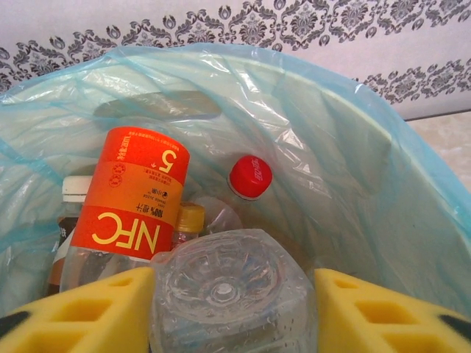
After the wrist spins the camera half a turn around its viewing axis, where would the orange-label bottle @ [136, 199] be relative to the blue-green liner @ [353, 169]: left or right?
right
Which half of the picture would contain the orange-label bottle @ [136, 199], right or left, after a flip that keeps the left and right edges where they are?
left
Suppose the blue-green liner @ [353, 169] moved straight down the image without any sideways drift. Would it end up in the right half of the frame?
yes
